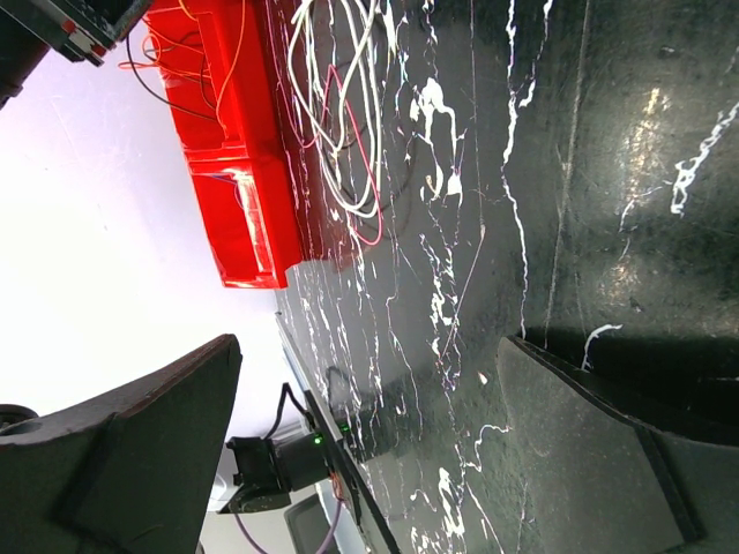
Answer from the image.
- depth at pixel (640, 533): 71 millimeters
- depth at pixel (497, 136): 127 millimeters
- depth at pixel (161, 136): 640 millimeters
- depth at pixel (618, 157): 93 millimeters
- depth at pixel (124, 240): 680 millimeters
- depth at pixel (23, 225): 622 millimeters
